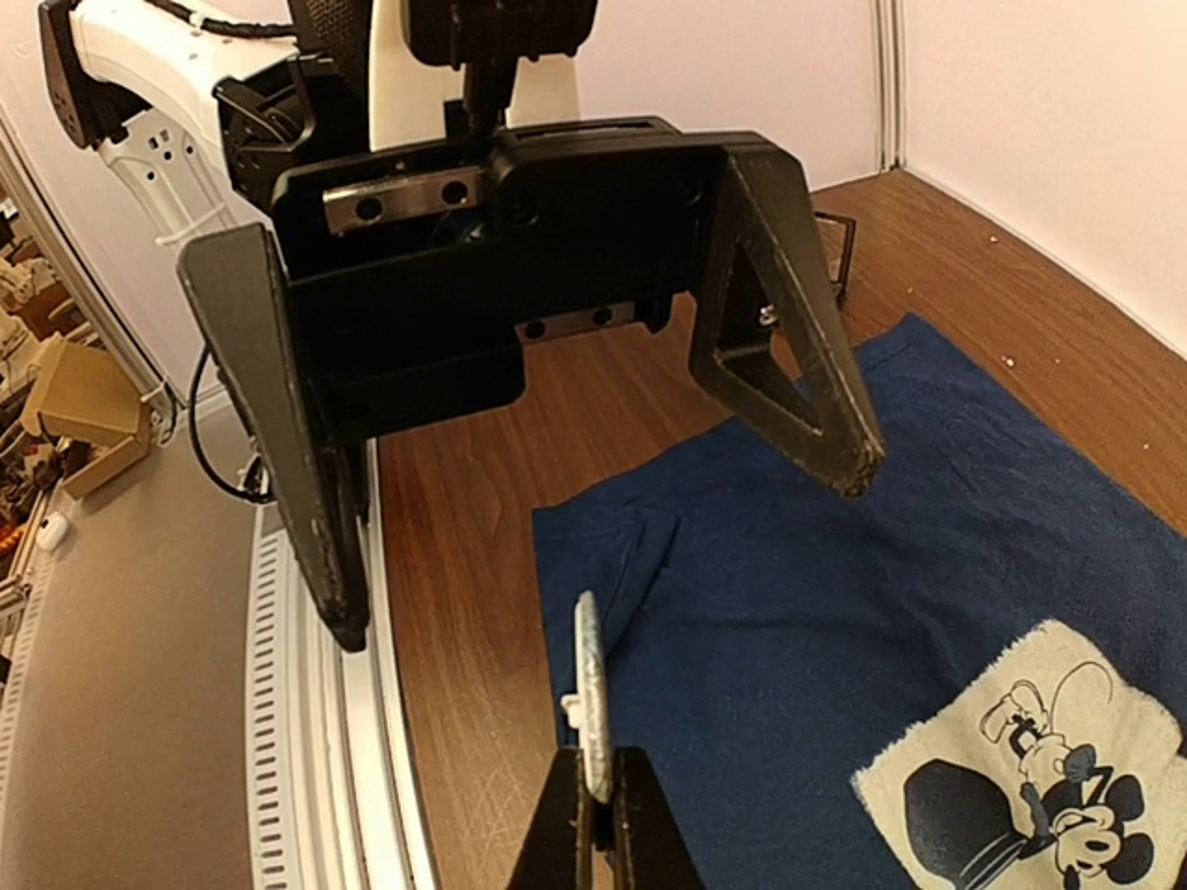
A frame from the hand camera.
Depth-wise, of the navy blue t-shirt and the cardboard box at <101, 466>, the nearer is the navy blue t-shirt.
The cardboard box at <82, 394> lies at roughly 23 inches from the camera.
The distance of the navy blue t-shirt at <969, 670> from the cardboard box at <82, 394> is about 36 inches.
